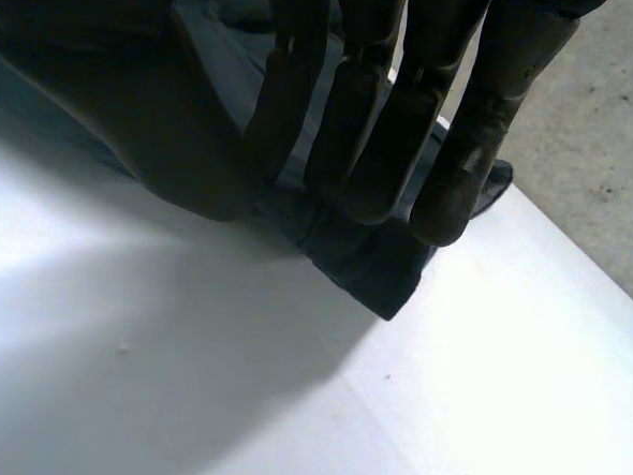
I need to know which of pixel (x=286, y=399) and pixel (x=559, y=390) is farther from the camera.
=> pixel (x=559, y=390)
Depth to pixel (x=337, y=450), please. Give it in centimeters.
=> 15.5 cm
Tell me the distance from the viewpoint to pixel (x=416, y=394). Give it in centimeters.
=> 19.9 cm
